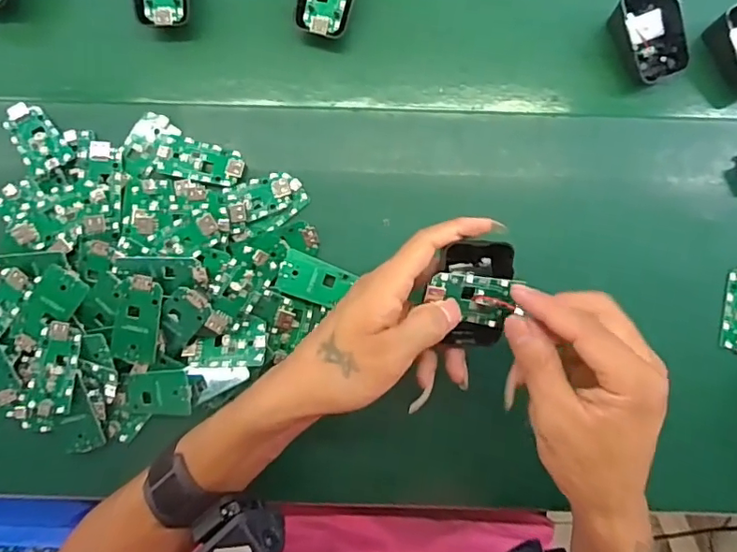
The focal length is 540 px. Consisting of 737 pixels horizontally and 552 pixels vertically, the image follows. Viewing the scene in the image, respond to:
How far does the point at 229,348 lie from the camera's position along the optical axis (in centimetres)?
39.2

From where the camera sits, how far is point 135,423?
0.407 metres

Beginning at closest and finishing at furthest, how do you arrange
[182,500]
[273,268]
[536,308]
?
1. [536,308]
2. [182,500]
3. [273,268]

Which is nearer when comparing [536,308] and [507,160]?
[536,308]

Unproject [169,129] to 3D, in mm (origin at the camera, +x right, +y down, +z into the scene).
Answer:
(-153, -114, 407)

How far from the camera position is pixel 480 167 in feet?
1.330

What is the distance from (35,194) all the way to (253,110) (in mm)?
168

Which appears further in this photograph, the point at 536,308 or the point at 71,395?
the point at 71,395

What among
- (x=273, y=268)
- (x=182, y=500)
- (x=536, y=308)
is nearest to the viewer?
(x=536, y=308)

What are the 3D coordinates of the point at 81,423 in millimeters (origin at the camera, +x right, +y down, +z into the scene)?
(-209, 106, 406)

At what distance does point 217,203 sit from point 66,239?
11.2 cm

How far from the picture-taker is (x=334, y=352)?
0.303m

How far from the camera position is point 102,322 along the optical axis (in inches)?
15.68

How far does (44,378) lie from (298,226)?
205mm

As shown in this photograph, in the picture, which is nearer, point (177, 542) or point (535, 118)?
point (177, 542)

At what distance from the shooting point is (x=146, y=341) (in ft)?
1.265

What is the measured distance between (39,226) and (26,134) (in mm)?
78

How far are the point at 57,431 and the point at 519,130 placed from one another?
1.346 ft

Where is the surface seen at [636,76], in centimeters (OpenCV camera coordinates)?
(20.8, -15.6, 40.1)

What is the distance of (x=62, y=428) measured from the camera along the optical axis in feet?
1.327

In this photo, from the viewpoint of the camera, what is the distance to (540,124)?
0.407m

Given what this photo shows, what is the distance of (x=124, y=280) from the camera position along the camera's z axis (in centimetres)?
37.5

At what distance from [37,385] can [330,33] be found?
33.2 centimetres
